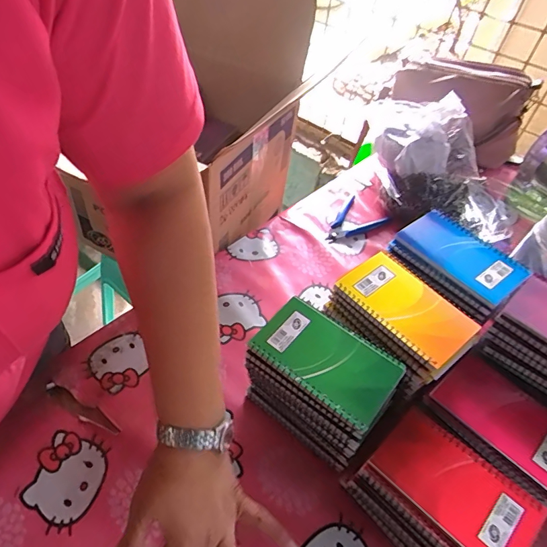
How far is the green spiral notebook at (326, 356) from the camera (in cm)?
41.7
